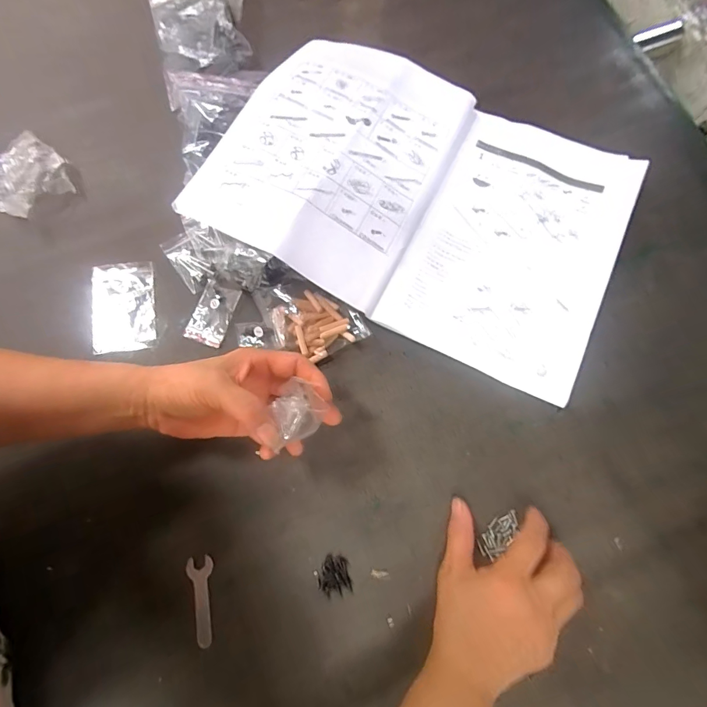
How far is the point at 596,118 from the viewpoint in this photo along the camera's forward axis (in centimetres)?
47.2

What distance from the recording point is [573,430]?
38.2 centimetres

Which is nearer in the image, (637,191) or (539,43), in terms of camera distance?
(637,191)

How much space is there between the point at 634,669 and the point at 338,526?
0.27m

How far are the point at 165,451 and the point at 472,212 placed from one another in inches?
15.17

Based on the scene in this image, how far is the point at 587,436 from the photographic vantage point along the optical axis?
0.38m

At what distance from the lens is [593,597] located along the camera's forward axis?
0.34 m

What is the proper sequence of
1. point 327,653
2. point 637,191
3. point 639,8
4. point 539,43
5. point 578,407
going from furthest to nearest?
point 639,8
point 539,43
point 637,191
point 578,407
point 327,653

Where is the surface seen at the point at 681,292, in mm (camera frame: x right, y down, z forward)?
(340, -63, 423)

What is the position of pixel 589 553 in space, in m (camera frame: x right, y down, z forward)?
(0.206, 0.174, 0.356)

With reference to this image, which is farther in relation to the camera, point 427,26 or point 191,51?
point 427,26

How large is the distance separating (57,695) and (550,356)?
0.51 metres

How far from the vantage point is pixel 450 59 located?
0.49 meters

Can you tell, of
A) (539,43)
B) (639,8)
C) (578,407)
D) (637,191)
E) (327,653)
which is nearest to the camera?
(327,653)

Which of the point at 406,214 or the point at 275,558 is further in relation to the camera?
the point at 406,214

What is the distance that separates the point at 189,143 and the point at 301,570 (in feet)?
1.38

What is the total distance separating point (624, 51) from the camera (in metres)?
0.50

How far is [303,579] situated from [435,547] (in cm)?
11.6

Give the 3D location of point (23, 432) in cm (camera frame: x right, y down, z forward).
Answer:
(-23.3, 5.6, 28.7)

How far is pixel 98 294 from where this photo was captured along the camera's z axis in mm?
410

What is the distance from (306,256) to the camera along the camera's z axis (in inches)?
14.37

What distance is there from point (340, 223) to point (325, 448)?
210 mm

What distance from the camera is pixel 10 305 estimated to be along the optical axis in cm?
40.8
